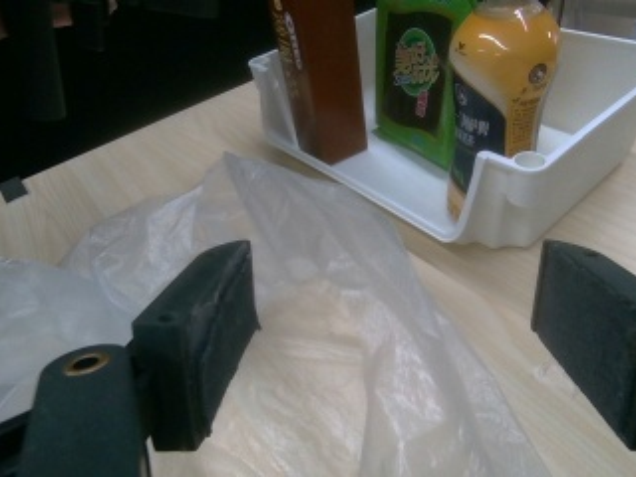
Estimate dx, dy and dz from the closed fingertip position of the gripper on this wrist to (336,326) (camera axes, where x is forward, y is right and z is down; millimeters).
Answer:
(151, -7, 47)

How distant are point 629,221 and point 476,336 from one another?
14.7 centimetres

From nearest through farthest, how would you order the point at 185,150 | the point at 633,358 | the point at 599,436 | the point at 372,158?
the point at 633,358 → the point at 599,436 → the point at 372,158 → the point at 185,150

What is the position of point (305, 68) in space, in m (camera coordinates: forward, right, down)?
(0.336, -0.009, -0.132)

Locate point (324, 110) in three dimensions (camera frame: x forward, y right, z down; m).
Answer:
(0.361, 0.007, -0.107)

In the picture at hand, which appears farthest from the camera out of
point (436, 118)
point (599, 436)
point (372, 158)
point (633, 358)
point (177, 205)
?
point (372, 158)

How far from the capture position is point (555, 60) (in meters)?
0.221

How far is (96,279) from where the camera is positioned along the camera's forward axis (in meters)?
0.217

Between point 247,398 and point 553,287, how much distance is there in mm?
191

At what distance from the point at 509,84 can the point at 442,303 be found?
13.1 cm

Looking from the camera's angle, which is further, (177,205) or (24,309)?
(177,205)

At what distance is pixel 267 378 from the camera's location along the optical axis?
0.809 feet

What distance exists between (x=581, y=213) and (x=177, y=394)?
0.310m

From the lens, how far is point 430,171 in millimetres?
360

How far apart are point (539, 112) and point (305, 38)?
17.6 cm

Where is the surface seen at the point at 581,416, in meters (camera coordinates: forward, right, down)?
(0.198, 0.128, 0.087)

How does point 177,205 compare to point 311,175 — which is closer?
point 177,205

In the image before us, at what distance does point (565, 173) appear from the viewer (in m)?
0.243

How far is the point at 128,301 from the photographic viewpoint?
21.4 cm

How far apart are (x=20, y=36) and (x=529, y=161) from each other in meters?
0.298

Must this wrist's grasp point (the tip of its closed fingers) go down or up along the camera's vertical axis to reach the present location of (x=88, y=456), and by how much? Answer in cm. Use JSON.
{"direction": "down", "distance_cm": 1.7}

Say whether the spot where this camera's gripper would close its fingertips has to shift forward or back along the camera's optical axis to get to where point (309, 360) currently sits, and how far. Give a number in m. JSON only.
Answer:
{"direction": "forward", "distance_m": 0.139}

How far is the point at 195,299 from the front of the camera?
0.073 m

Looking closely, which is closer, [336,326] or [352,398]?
[352,398]

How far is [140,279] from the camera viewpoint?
224mm

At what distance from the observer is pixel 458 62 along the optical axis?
0.235 metres

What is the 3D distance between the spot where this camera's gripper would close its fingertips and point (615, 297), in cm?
5.3
